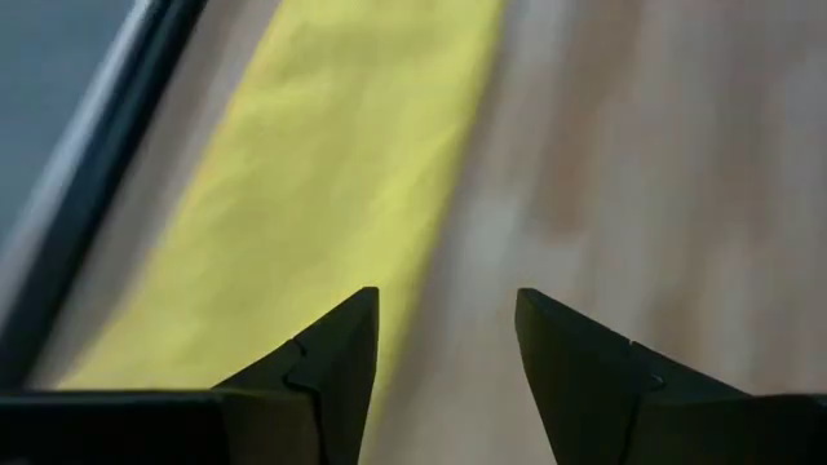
Prompt: Give the lateral move that would center the gripper on the yellow towel at (312, 208). [cm]
Response: Left 7.0 centimeters.

Prompt: How far away from the viewer does the yellow towel at (312, 208) sit in cm?
Response: Approx. 23.8 centimeters.

